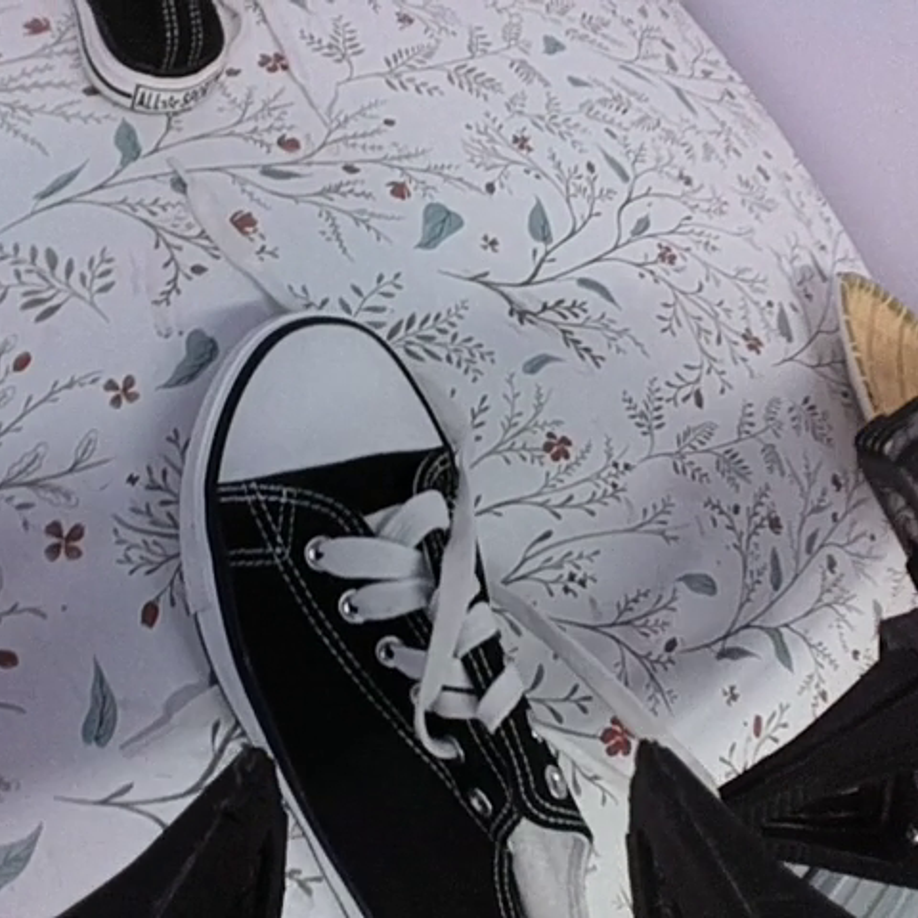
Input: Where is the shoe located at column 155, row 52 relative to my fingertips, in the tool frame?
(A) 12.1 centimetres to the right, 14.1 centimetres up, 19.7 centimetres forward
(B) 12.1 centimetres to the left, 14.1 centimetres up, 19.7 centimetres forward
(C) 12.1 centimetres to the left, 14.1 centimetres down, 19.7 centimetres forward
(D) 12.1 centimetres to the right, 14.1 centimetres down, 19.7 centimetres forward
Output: B
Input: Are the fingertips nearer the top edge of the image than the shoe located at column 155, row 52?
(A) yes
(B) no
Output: B
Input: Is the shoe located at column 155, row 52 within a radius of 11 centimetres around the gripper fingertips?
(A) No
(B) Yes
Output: A
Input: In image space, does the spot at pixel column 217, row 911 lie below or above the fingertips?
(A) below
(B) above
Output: A
